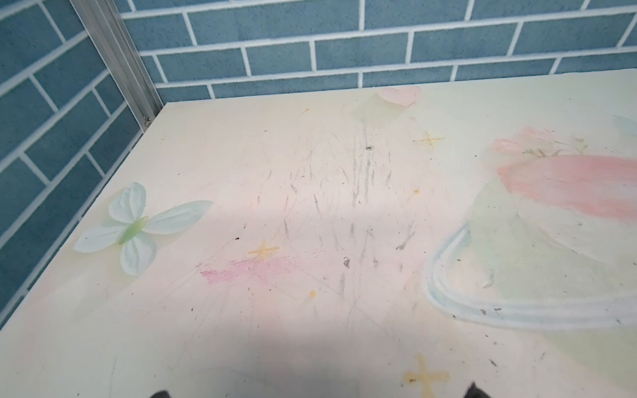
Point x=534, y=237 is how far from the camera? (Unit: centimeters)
21.5 centimeters
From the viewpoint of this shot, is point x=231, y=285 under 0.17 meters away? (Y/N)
N
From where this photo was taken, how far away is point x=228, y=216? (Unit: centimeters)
26.0 centimeters
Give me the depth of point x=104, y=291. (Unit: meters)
0.216 meters
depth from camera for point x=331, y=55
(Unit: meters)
0.409 meters
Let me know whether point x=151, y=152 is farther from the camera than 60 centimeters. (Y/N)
N
